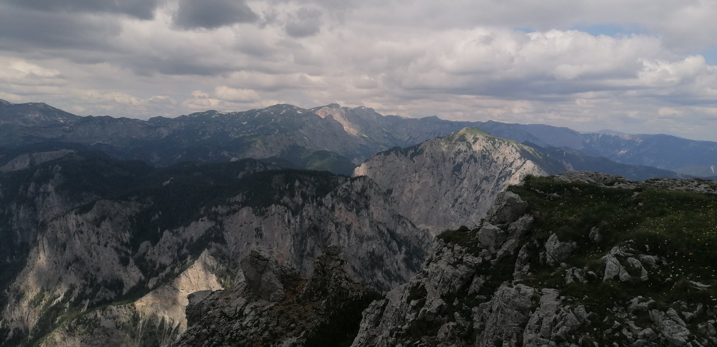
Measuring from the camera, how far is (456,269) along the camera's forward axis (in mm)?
44906

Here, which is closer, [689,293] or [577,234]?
[689,293]

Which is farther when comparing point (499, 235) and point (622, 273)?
point (499, 235)

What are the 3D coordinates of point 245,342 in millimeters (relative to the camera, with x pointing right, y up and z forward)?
(-17751, -26388, 55188)

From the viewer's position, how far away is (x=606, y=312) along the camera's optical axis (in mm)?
28797

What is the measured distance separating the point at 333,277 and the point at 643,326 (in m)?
43.1

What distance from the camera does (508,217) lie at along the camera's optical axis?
4956 cm

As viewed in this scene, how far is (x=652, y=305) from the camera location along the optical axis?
27.8 m

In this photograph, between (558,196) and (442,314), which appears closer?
(442,314)

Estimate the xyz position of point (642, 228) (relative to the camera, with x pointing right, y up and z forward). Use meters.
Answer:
(30.74, -5.99, 38.12)

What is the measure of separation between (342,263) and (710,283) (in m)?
47.2

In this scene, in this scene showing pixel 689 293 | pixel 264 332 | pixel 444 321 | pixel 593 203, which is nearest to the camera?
pixel 689 293

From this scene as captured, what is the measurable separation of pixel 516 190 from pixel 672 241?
71.3ft

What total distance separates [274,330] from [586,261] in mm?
44623

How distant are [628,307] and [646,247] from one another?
32.1 feet

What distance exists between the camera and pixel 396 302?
50000 millimetres

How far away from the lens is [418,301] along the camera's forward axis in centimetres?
4553

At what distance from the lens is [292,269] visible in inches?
2756

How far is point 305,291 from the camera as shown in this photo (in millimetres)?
62062

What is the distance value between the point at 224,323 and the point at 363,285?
80.3 feet

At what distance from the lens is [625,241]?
37312mm

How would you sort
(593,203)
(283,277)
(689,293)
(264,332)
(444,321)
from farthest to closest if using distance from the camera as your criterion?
(283,277), (264,332), (593,203), (444,321), (689,293)

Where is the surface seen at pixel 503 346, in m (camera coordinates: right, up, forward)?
(12.94, -15.44, 31.56)
